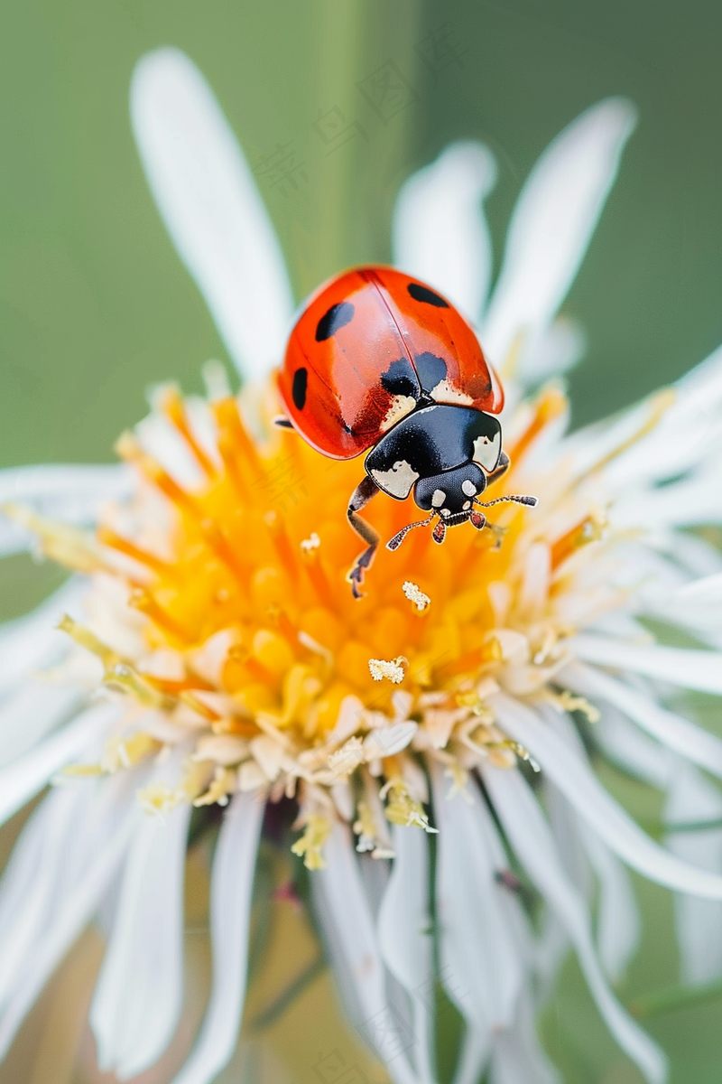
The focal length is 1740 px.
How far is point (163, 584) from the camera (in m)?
0.04
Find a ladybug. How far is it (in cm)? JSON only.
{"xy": [396, 400], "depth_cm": 4.1}
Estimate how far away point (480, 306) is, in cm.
5.7
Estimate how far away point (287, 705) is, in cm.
4.1
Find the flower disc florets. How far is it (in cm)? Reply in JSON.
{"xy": [300, 635], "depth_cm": 4.1}
